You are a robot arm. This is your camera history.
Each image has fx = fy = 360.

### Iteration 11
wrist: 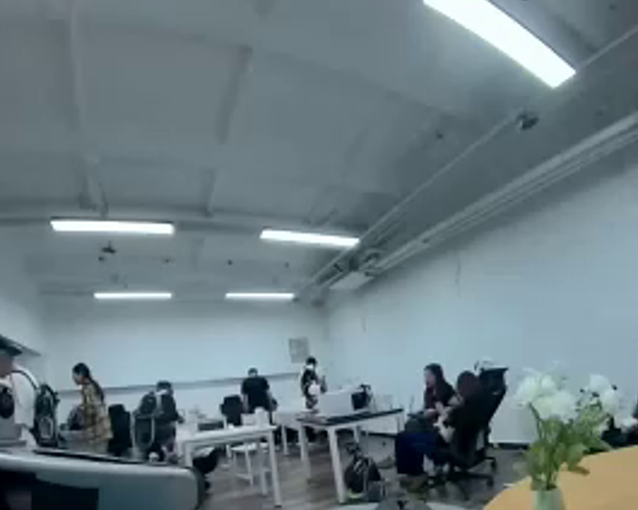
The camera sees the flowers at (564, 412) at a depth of 1.3 ft.

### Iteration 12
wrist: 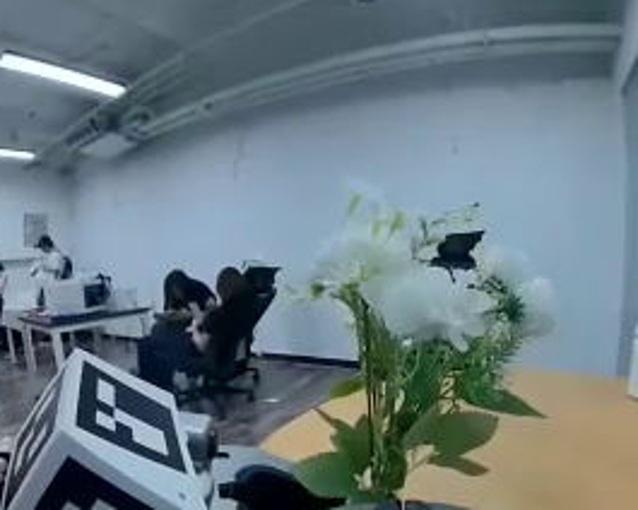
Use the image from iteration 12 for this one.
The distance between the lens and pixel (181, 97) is 14.9 ft.

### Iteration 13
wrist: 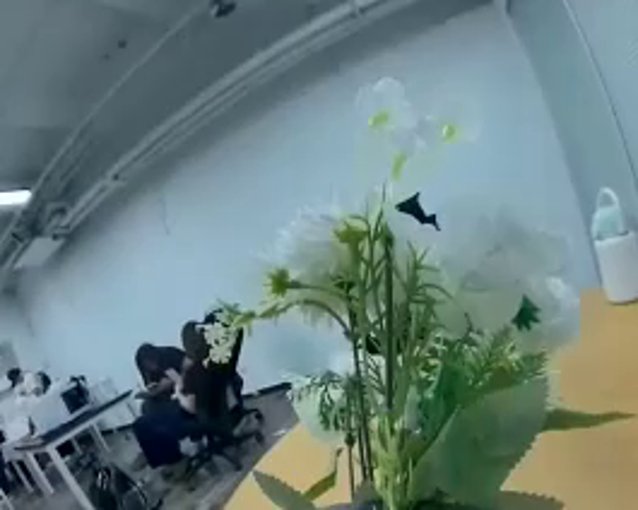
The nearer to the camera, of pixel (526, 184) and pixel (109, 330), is pixel (526, 184).
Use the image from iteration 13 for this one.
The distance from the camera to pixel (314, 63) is 10.5 ft.
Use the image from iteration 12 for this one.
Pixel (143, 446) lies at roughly 0.4 ft from the camera.
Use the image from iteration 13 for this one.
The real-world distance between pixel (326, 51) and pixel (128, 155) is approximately 6.7 ft.
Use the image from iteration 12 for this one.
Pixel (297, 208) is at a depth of 12.3 ft.
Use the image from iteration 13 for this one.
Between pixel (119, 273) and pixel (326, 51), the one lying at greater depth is pixel (119, 273).
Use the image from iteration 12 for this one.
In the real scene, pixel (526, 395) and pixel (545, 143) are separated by 8.5 ft, point to point.
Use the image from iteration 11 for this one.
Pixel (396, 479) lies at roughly 9.9 ft from the camera.
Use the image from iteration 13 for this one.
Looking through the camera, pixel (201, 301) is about 12.9 ft away.
